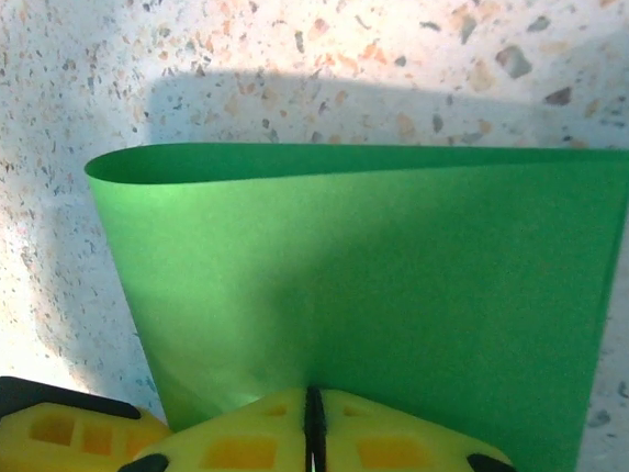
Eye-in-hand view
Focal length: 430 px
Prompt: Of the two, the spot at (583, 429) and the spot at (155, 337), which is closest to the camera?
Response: spot at (583, 429)

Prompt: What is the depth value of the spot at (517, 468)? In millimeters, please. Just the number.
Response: 68

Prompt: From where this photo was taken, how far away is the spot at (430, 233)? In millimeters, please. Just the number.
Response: 65

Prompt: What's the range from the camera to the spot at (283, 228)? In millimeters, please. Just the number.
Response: 75

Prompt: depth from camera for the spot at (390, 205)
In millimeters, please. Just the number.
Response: 66

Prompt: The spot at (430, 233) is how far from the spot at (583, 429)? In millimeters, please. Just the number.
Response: 38

